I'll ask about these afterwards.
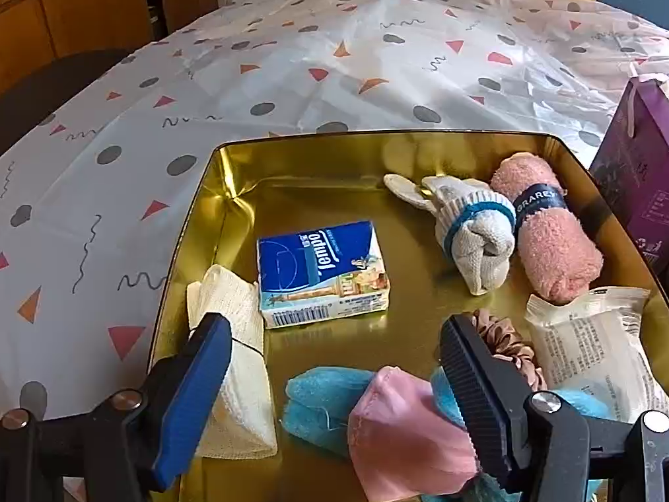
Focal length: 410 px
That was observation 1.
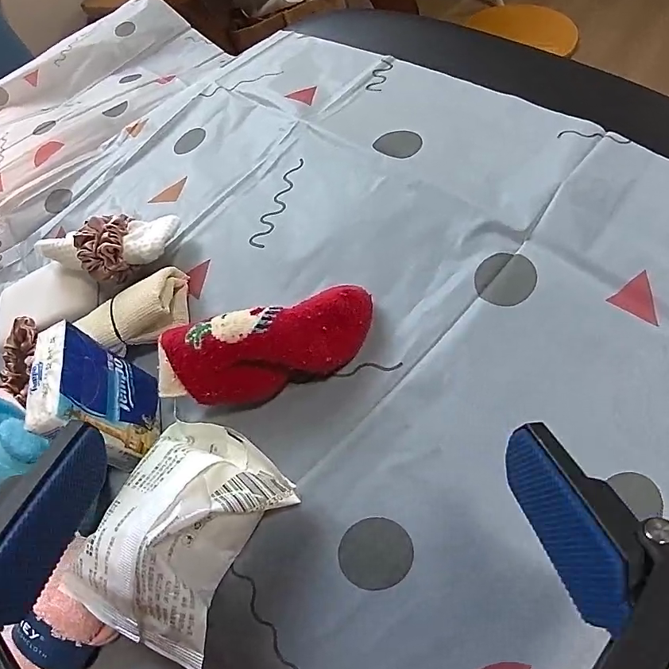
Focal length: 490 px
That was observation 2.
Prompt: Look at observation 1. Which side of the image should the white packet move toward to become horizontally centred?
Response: left

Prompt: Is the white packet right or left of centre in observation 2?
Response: left

